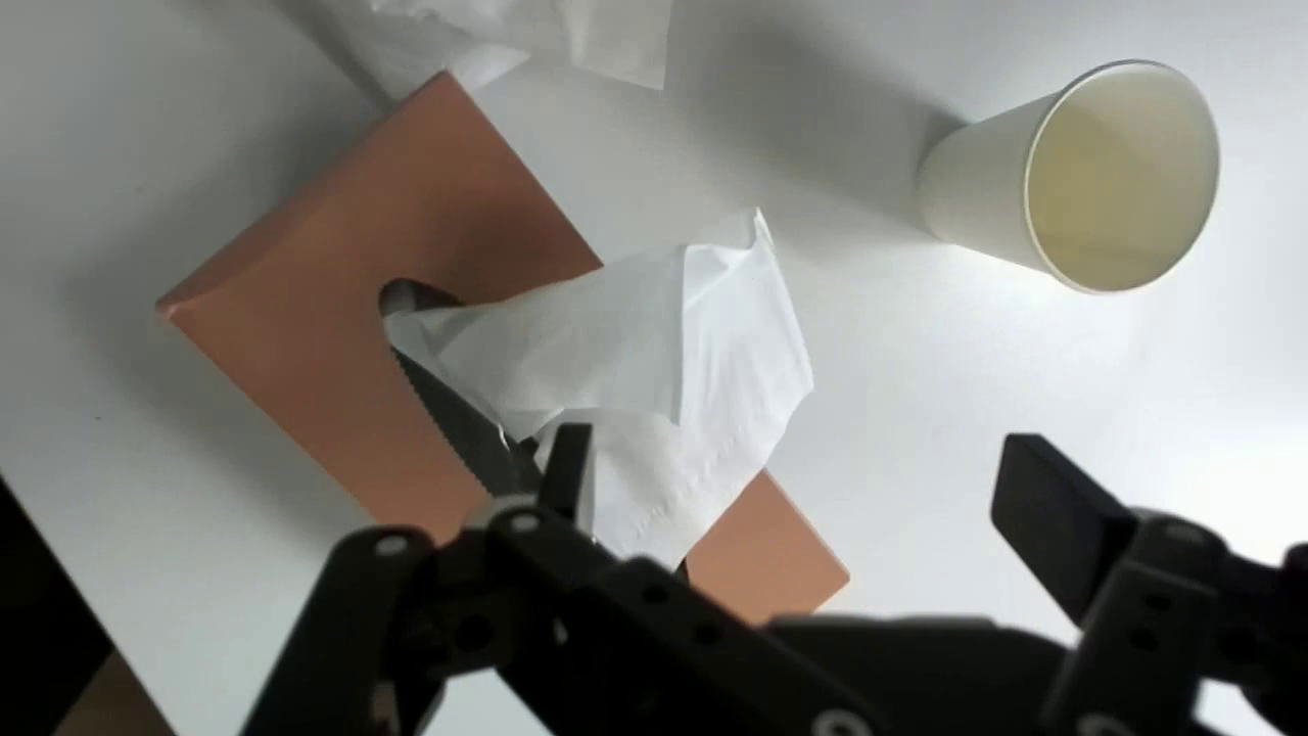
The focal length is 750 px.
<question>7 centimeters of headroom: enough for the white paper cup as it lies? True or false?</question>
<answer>False</answer>
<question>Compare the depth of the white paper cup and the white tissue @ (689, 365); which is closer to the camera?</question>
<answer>The white tissue</answer>
